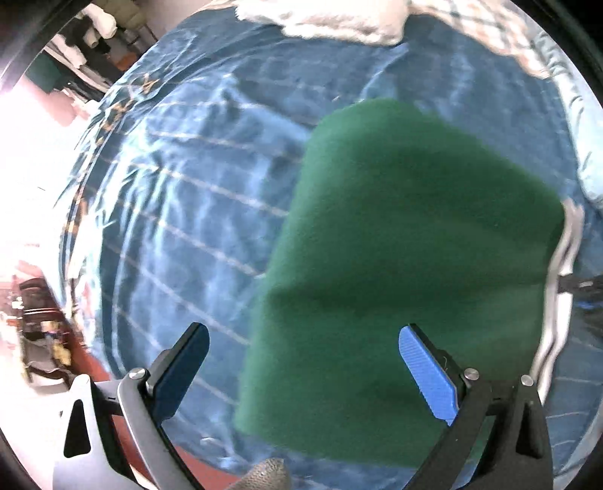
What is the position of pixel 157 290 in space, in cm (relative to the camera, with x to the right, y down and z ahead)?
(-17.5, 4.1, 23.5)

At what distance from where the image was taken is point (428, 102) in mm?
233

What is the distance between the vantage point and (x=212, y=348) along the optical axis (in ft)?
0.702

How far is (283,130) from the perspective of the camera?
9.88 inches

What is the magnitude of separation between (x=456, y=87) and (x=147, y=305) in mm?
547

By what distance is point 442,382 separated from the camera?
61mm

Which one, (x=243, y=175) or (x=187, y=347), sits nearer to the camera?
(x=187, y=347)

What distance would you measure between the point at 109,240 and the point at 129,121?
0.905 ft

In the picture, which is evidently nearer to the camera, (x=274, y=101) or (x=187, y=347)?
(x=187, y=347)

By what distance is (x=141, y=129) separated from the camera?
11.74 inches

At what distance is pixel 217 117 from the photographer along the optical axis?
0.880ft

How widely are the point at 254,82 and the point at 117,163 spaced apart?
0.926 ft

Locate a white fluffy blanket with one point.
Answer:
[338,19]

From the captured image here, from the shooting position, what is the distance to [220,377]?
0.206m

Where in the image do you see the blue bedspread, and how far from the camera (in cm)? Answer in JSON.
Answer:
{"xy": [195, 210], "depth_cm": 24.7}

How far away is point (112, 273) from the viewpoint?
244mm

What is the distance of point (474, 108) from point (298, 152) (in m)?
0.284

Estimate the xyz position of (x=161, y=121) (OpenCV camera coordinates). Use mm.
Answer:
(-245, -233, 291)

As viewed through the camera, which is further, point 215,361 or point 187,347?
point 215,361

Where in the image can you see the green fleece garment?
(407, 270)
